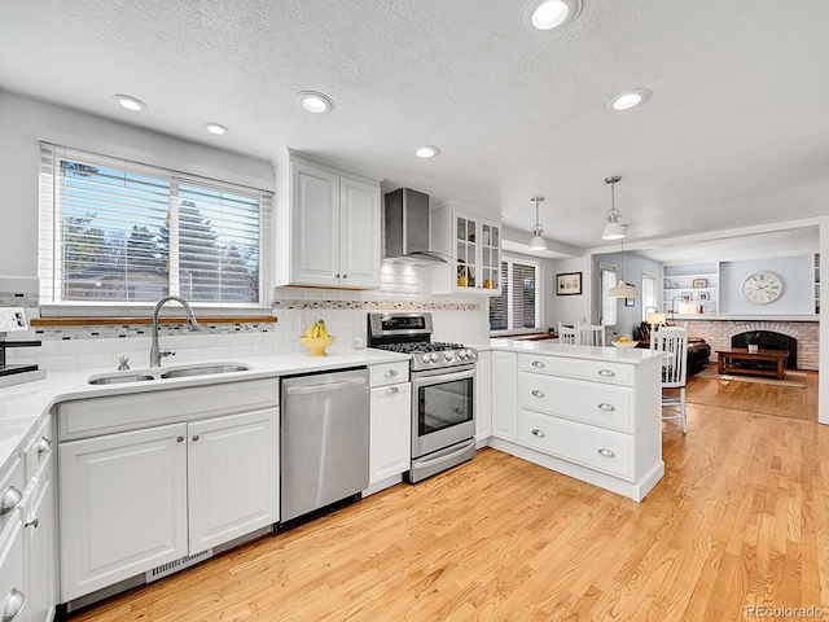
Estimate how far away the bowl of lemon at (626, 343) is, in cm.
449.0
